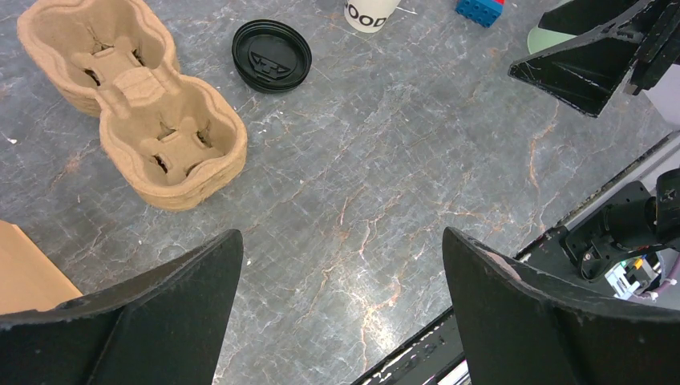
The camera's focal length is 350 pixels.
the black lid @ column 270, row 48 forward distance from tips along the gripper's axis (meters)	0.325
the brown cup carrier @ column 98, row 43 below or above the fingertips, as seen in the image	above
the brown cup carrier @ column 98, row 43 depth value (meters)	0.338
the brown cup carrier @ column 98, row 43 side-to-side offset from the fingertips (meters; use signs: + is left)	0.240
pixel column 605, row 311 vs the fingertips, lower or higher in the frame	lower
